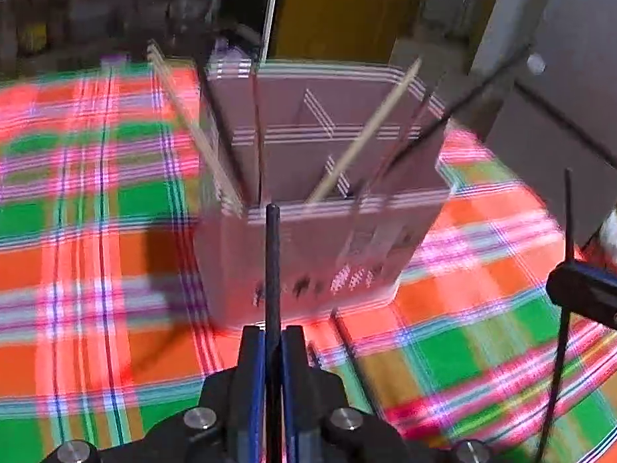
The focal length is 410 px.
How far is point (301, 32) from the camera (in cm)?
161.3
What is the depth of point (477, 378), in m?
0.267
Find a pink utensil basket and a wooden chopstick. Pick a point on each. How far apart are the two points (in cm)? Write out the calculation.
Pink utensil basket: pixel (348, 245), depth ≈ 23.9 cm
Wooden chopstick: pixel (392, 98), depth ≈ 22.3 cm
Gap in the image plane ≈ 8.9 cm
Depth gap = 23.9 − 22.3 = 1.6 cm
Total distance = √(gap in the image plane² + depth gap²) = √(8.9² + 1.6²) = 9.0 cm
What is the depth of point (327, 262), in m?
0.247
